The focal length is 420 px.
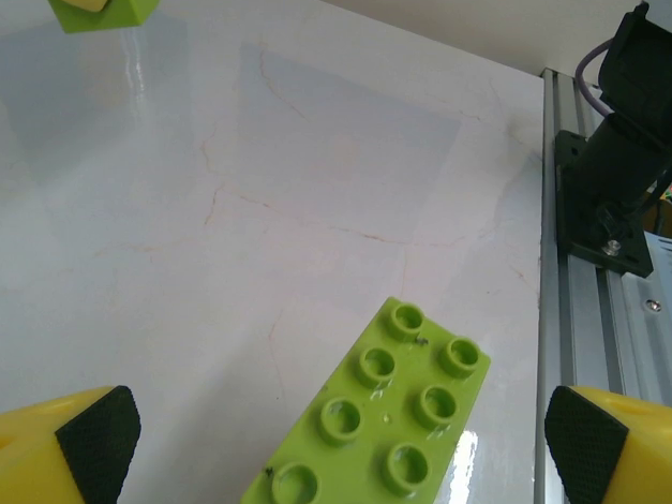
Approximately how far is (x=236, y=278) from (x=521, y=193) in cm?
25.6

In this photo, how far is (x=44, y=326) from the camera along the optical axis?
7.81 inches

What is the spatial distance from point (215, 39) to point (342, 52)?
0.471ft

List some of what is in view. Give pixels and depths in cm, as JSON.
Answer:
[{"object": "lime two-by-four brick", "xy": [371, 425], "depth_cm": 8.9}]

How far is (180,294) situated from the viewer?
0.742ft

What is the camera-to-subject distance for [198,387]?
0.194 metres

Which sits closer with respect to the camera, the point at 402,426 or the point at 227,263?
the point at 402,426

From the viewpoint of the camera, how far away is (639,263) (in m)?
0.315

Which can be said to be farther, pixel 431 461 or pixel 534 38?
pixel 534 38

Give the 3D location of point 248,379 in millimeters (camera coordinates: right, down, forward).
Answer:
(-42, 61, 201)

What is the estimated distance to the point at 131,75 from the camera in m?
0.366

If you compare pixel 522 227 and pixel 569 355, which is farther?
pixel 522 227

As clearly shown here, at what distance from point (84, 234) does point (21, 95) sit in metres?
0.161

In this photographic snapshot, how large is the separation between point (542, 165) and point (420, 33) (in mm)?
344

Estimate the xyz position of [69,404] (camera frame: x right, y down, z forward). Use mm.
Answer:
(-52, 30, 81)

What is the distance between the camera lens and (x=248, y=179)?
30.1 cm

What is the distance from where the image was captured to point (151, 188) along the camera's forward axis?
276 millimetres

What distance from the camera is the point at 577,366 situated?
24.6cm
